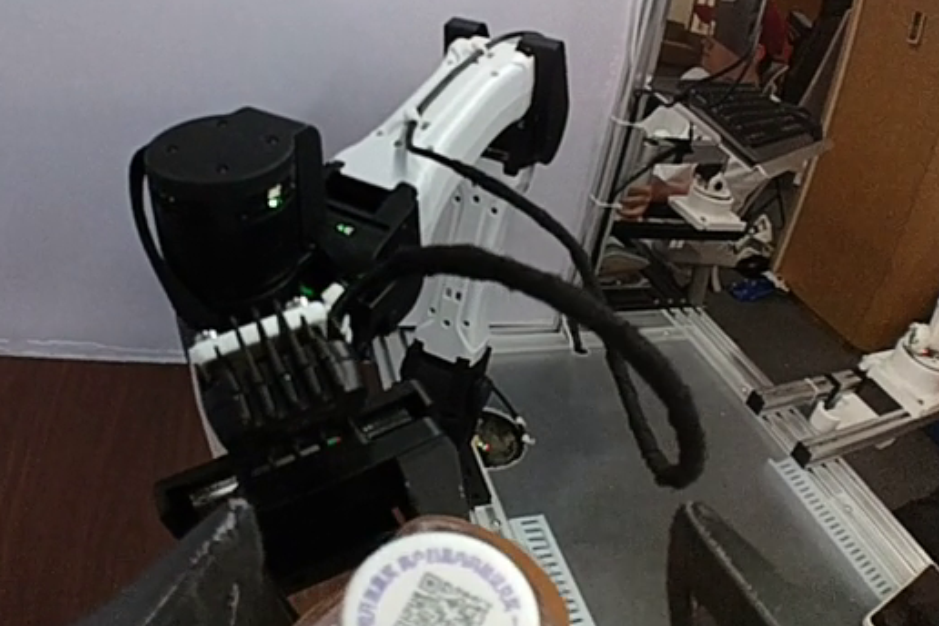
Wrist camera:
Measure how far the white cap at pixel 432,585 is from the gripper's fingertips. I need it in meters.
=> About 0.020 metres.
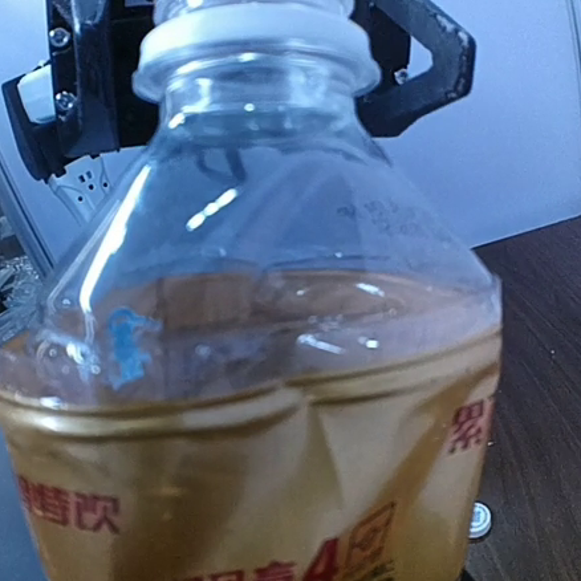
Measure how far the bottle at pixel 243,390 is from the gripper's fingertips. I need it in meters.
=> About 0.063 metres.
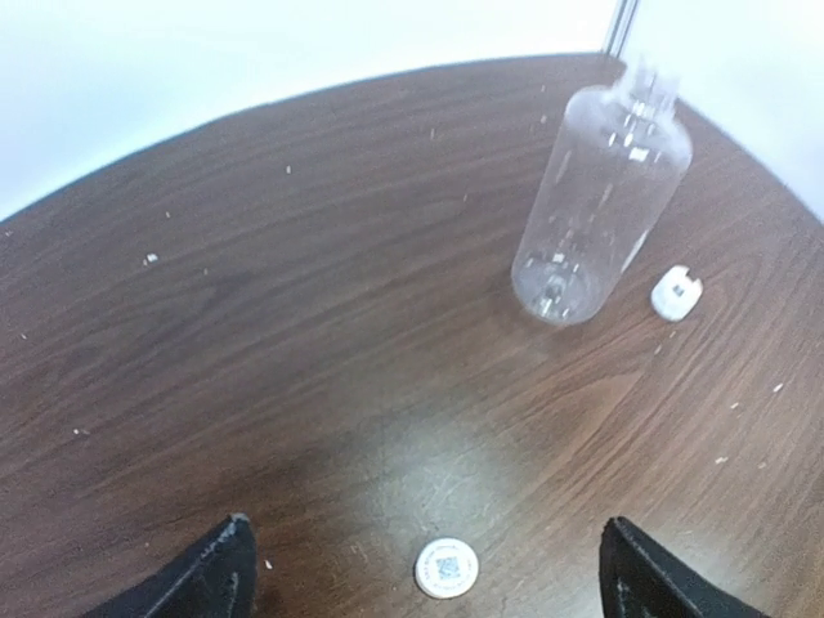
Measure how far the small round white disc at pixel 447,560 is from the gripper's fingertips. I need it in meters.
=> About 0.114 metres.
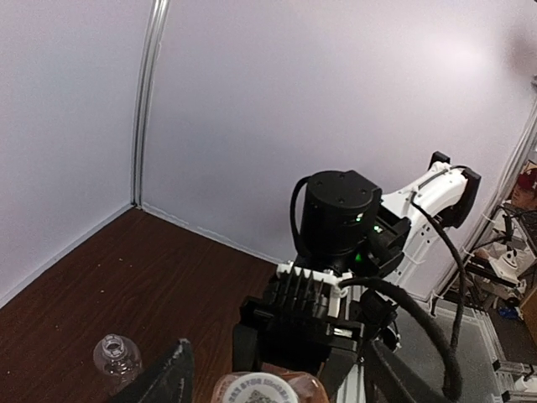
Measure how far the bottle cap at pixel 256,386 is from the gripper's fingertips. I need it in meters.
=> About 0.014 metres.
